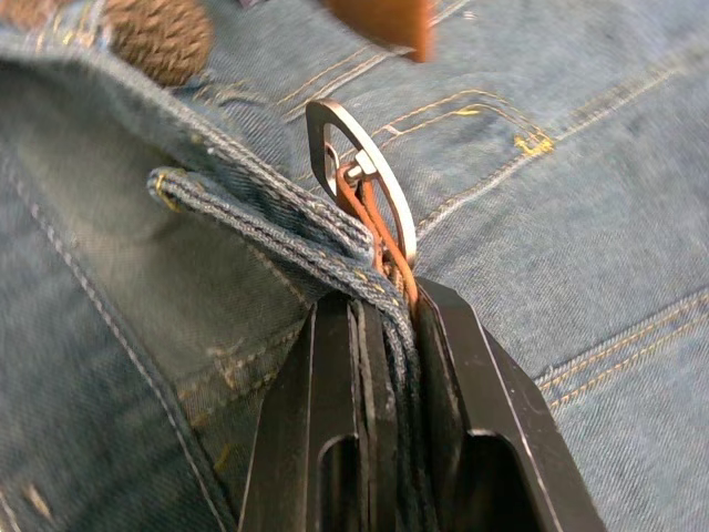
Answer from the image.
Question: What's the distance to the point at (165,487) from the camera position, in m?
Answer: The point at (165,487) sits about 0.110 metres away.

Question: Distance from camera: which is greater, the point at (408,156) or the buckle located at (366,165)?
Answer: The more distant is the point at (408,156).

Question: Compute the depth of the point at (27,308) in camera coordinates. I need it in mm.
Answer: Close to 124 millimetres.

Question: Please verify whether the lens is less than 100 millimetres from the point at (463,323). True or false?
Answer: true

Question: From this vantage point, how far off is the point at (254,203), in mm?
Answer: 82 millimetres, roughly.

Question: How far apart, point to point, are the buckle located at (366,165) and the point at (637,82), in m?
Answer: Best guess: 0.196 metres.

